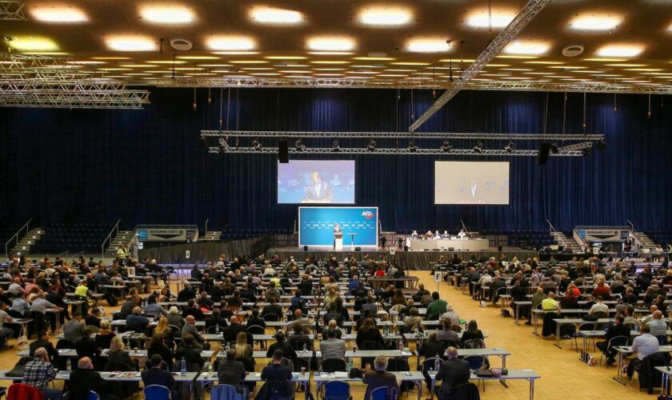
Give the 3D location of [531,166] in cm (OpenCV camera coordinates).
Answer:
(1156, -201, 3494)

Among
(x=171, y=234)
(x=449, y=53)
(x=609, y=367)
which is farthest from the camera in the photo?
(x=171, y=234)

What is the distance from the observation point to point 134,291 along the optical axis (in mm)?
19672

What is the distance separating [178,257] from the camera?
84.4ft

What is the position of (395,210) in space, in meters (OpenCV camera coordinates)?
(3.47, 0.58, 34.44)

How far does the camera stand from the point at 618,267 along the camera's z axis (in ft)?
66.1

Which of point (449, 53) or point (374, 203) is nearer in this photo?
point (449, 53)

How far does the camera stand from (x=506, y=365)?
37.1ft

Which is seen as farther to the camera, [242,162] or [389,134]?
[242,162]

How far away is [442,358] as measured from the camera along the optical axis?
353 inches

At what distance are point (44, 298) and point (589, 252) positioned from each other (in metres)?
23.6

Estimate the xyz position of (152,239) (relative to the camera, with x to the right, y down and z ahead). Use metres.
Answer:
(-10.17, 2.19, 32.75)

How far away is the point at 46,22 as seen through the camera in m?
13.4

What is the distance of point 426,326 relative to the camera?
11.8 meters

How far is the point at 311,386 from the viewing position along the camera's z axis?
32.1 ft

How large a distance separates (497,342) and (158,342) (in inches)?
304

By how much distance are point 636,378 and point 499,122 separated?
85.4 ft

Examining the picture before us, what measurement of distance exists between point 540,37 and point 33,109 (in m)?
29.5

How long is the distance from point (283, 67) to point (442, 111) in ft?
55.5

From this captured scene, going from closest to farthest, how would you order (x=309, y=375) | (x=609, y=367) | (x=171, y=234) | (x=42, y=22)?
(x=309, y=375) → (x=609, y=367) → (x=42, y=22) → (x=171, y=234)

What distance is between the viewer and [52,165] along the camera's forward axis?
3391cm

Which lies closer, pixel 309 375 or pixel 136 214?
pixel 309 375

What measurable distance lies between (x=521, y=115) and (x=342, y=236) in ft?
43.6
